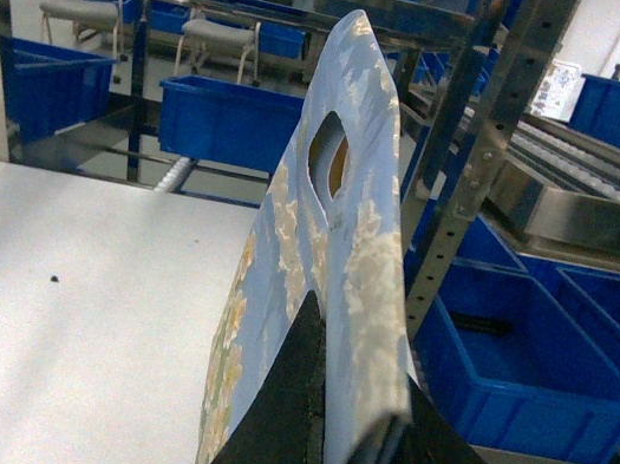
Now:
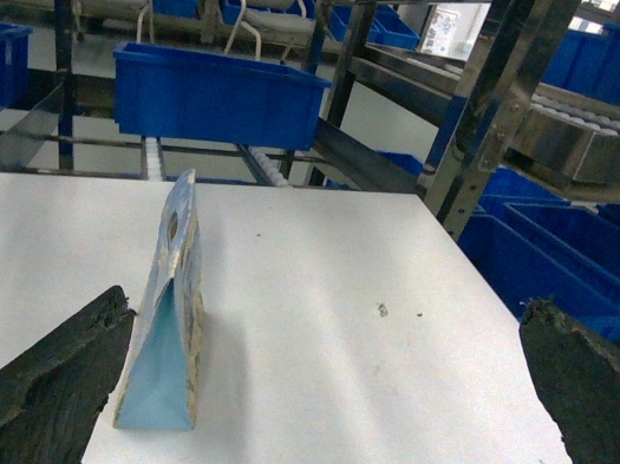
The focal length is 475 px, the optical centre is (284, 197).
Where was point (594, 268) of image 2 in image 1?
out of view
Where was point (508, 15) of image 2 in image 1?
[461, 65]
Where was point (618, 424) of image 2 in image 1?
on the gripper
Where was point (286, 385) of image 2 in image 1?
[141, 357]
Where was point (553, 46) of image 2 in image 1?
[524, 98]
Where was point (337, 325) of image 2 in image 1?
[219, 323]
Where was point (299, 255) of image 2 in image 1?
[224, 263]
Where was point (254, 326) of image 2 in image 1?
[145, 309]
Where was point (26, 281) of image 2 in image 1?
out of view
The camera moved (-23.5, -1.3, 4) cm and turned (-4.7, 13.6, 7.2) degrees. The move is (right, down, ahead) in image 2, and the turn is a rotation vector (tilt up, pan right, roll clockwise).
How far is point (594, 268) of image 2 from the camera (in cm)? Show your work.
Match in image 1: out of view, so can't triangulate
Estimated depth ≈ 117.5 cm
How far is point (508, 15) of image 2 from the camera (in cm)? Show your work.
Match in image 1: (461, 65)
Lens distortion: small
With the camera's turn undone = (461, 65) rotated by (4.7, -13.6, -7.2) degrees = (325, 16)
Shift in x = 325 − 508 = -183 px
Pixels from centre = 325 − 284 = 41 px
Depth = (focal length × move right − pixels from centre × move ahead) ÷ shift = (475 × (-23.5) − 41 × 4) ÷ (-183) = (-11162.5 − 164) ÷ (-183) = -11326.5 ÷ (-183) = 61.9 cm
